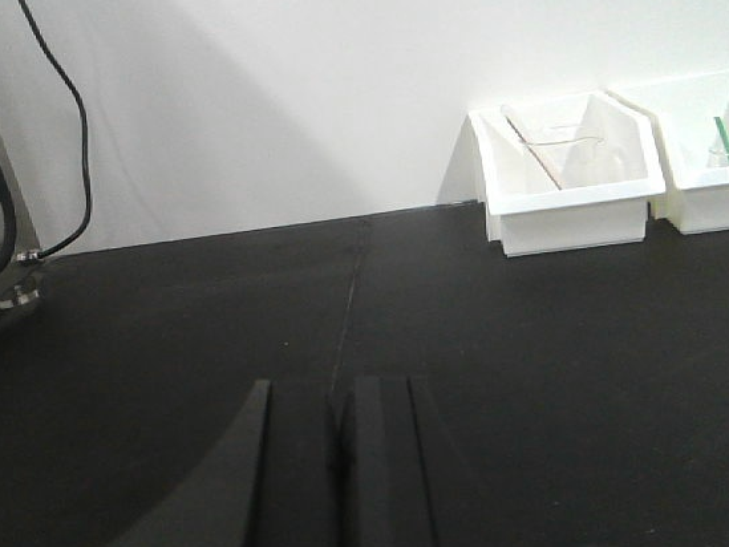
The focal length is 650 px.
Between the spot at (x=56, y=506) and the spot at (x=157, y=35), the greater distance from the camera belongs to the spot at (x=157, y=35).
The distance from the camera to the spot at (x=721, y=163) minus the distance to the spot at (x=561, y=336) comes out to 27.9 centimeters.
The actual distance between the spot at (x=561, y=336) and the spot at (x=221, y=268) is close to 41.6 centimeters.
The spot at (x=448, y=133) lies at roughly 82.5 centimeters from the camera.
